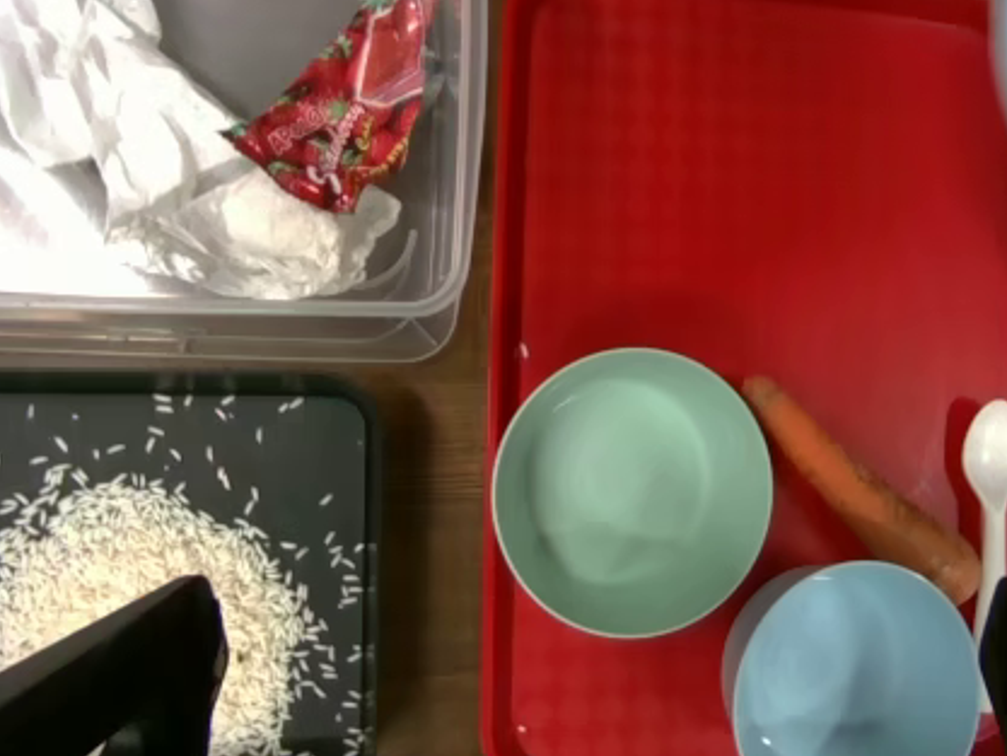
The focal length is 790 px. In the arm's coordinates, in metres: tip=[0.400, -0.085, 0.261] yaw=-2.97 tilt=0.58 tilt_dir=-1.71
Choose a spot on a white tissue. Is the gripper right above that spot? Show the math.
White tissue: at (208, 228)
Spot straight below the gripper: (494, 476)
Error right in the picture ≈ -0.109 m
Error up in the picture ≈ 0.093 m
Picture right, in the arm's axes = (cos(yaw), sin(yaw)) = (cos(-2.97), sin(-2.97)) = (-0.985, -0.171)
Picture up, in the arm's axes = (-sin(yaw), cos(yaw)) = (0.171, -0.985)
Move = error right × picture right + error up × picture up = -0.109 × (-0.985, -0.171) + 0.093 × (0.171, -0.985) = (0.123, -0.073) m
New position = tip + move = (0.400, -0.085) + (0.123, -0.073) = (0.523, -0.158) m
Length of the move = √(0.123² + (-0.073)²) = 0.143 m
Lined up (within 0.02 m)? 0.143 ≥ 0.02, so no
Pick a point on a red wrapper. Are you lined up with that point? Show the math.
Red wrapper: at (327, 141)
Spot straight below the gripper: (494, 476)
Error right in the picture ≈ -0.071 m
Error up in the picture ≈ 0.137 m
Picture right, in the arm's axes = (cos(yaw), sin(yaw)) = (cos(-2.97), sin(-2.97)) = (-0.985, -0.171)
Picture up, in the arm's axes = (-sin(yaw), cos(yaw)) = (0.171, -0.985)
Move = error right × picture right + error up × picture up = -0.071 × (-0.985, -0.171) + 0.137 × (0.171, -0.985) = (0.093, -0.123) m
New position = tip + move = (0.400, -0.085) + (0.093, -0.123) = (0.493, -0.208) m
Length of the move = √(0.093² + (-0.123)²) = 0.154 m
Lined up (within 0.02 m)? 0.154 ≥ 0.02, so no
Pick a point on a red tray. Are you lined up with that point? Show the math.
Red tray: at (778, 216)
Spot straight below the gripper: (494, 476)
Error right in the picture ≈ 0.143 m
Error up in the picture ≈ 0.126 m
Picture right, in the arm's axes = (cos(yaw), sin(yaw)) = (cos(-2.97), sin(-2.97)) = (-0.985, -0.171)
Picture up, in the arm's axes = (-sin(yaw), cos(yaw)) = (0.171, -0.985)
Move = error right × picture right + error up × picture up = 0.143 × (-0.985, -0.171) + 0.126 × (0.171, -0.985) = (-0.119, -0.149) m
New position = tip + move = (0.400, -0.085) + (-0.119, -0.149) = (0.281, -0.234) m
Length of the move = √((-0.119)² + (-0.149)²) = 0.191 m
Lined up (within 0.02 m)? 0.191 ≥ 0.02, so no
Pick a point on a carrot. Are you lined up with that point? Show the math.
Carrot: at (906, 539)
Spot straight below the gripper: (494, 476)
Error right in the picture ≈ 0.191 m
Error up in the picture ≈ -0.031 m
Picture right, in the arm's axes = (cos(yaw), sin(yaw)) = (cos(-2.97), sin(-2.97)) = (-0.985, -0.171)
Picture up, in the arm's axes = (-sin(yaw), cos(yaw)) = (0.171, -0.985)
Move = error right × picture right + error up × picture up = 0.191 × (-0.985, -0.171) + (-0.031) × (0.171, -0.985) = (-0.193, -0.002) m
New position = tip + move = (0.400, -0.085) + (-0.193, -0.002) = (0.207, -0.087) m
Length of the move = √((-0.193)² + (-0.002)²) = 0.193 m
Lined up (within 0.02 m)? 0.193 ≥ 0.02, so no
